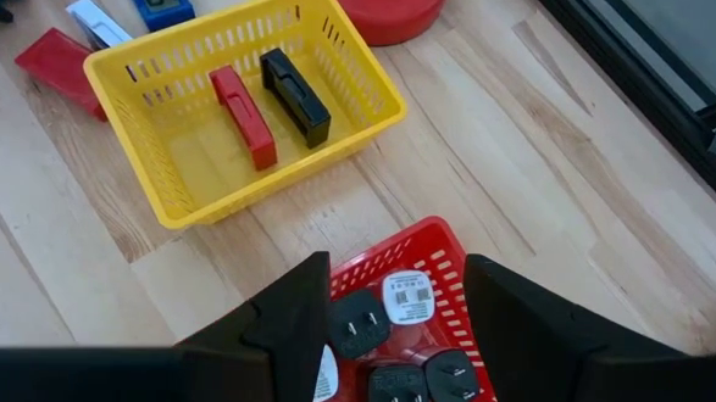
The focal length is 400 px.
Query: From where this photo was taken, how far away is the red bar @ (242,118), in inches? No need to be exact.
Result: 10 in, roughly.
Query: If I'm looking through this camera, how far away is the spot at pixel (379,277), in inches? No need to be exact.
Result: The spot at pixel (379,277) sits about 10 in away.
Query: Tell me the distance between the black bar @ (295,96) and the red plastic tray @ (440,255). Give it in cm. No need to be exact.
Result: ~14 cm
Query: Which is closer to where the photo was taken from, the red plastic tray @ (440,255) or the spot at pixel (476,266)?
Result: The spot at pixel (476,266) is closest.
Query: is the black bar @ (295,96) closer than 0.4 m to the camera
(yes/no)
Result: Yes
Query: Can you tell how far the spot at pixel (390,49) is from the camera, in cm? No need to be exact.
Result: I'd estimate 32 cm.
